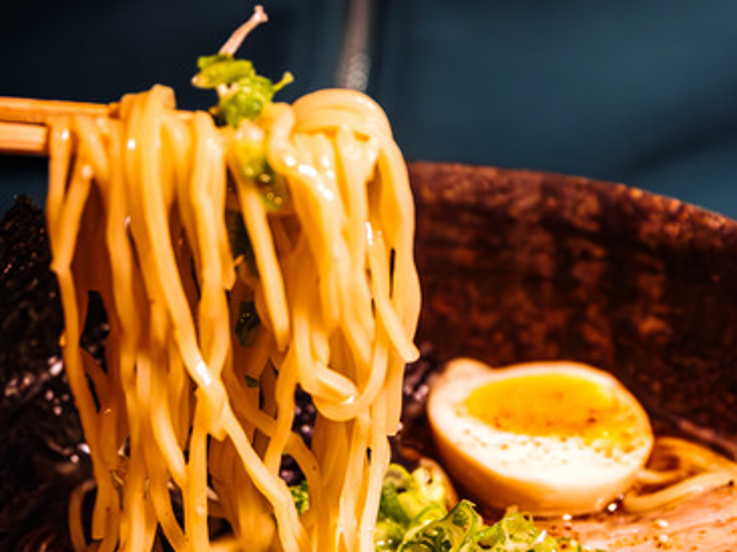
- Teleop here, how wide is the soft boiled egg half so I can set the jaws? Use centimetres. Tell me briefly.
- Somewhere near 3.7 centimetres.
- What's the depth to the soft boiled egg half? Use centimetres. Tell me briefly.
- Somewhere near 38.5 centimetres.
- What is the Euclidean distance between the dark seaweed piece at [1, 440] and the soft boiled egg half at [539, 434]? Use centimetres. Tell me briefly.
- Straight line: 12.7 centimetres.
